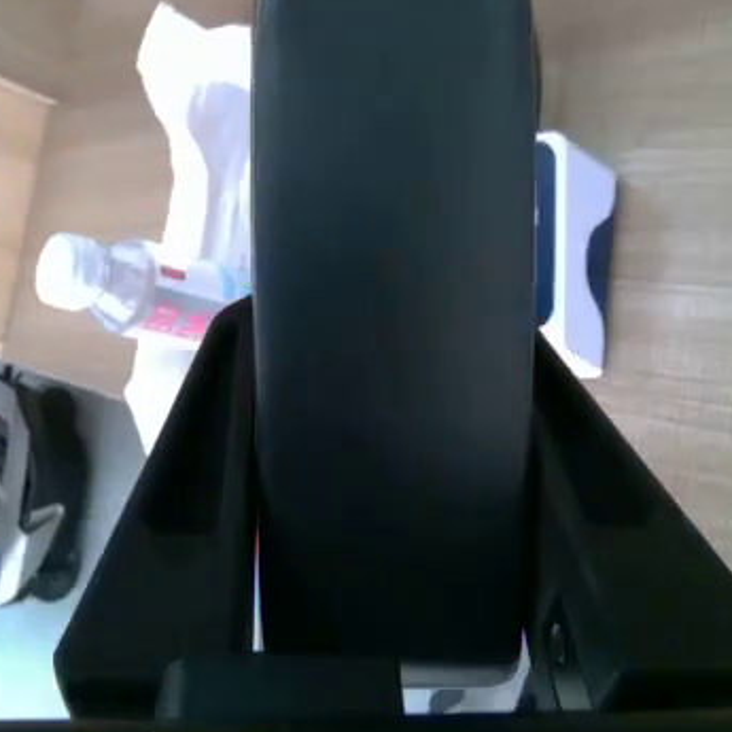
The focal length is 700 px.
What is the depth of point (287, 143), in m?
0.081
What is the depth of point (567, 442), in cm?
9.7
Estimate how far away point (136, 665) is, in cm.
6.5
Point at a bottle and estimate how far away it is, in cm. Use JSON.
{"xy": [153, 295], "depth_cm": 38.9}
